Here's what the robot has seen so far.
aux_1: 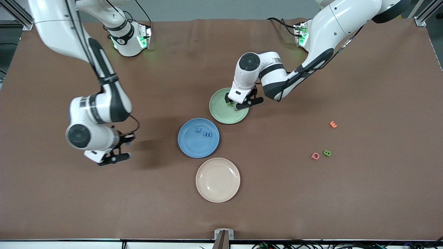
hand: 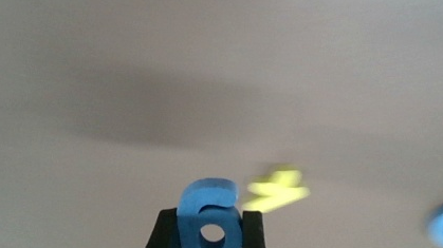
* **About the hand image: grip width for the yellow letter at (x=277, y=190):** 0.9 in
